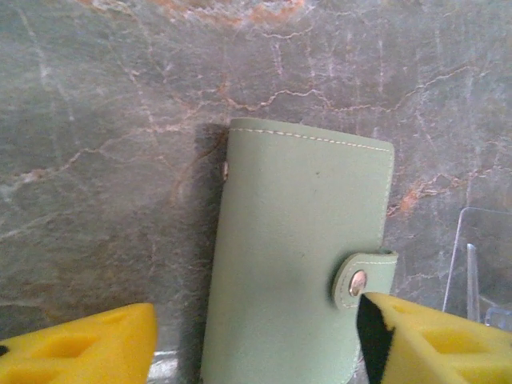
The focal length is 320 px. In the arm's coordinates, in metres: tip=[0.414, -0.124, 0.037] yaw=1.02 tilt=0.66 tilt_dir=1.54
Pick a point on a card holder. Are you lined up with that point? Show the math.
Card holder: at (295, 255)
Where the gripper would land if it went straight down: (252, 306)
Offset right in the picture ≈ 0.015 m
Offset up in the picture ≈ 0.013 m
Picture right, in the arm's axes = (cos(yaw), sin(yaw)) = (cos(1.02), sin(1.02)) = (0.523, 0.852)
Picture up, in the arm's axes = (-sin(yaw), cos(yaw)) = (-0.852, 0.523)
Move = offset right × picture right + offset up × picture up = 0.015 × (0.523, 0.852) + 0.013 × (-0.852, 0.523) = (-0.003, 0.020) m
New position = tip + move = (0.414, -0.124) + (-0.003, 0.020) = (0.411, -0.104) m
Distance to move = √((-0.003)² + 0.020²) = 0.02022 m
Lined up (within 0.02 m)? 0.02022 ≥ 0.02, so no
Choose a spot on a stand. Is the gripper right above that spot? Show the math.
Stand: at (480, 265)
Where the gripper would land if it went straight down: (252, 306)
Offset right in the picture ≈ 0.196 m
Offset up in the picture ≈ -0.037 m, ignoring height (the point only appears above the landing spot because of the viewpoint)
Picture right, in the arm's axes = (cos(yaw), sin(yaw)) = (cos(1.02), sin(1.02)) = (0.523, 0.852)
Picture up, in the arm's axes = (-sin(yaw), cos(yaw)) = (-0.852, 0.523)
Move = offset right × picture right + offset up × picture up = 0.196 × (0.523, 0.852) + (-0.037) × (-0.852, 0.523) = (0.134, 0.148) m
New position = tip + move = (0.414, -0.124) + (0.134, 0.148) = (0.548, 0.024) m
Distance to move = √(0.134² + 0.148²) = 0.200 m
Lined up (within 0.02 m)? 0.200 ≥ 0.02, so no
